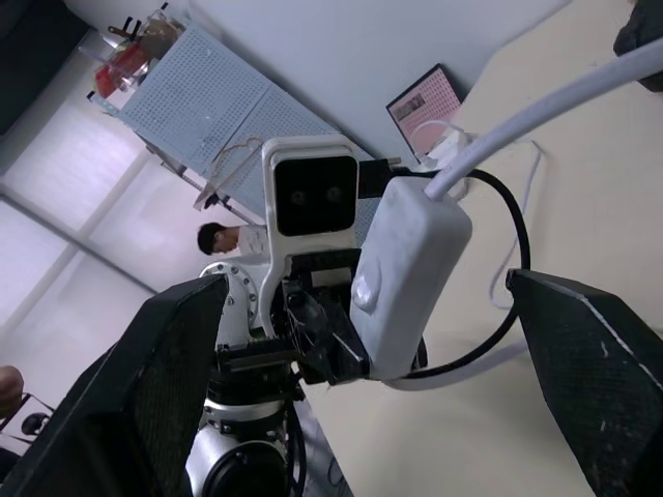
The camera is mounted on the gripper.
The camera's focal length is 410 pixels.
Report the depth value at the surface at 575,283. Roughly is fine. The surface at 575,283 sits 8 cm from the camera.
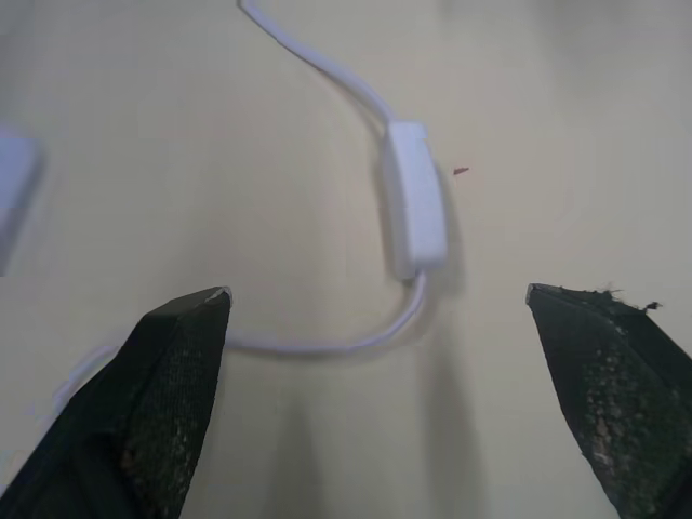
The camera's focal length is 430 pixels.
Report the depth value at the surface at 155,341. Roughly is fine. The surface at 155,341 sits 7 cm from the camera.
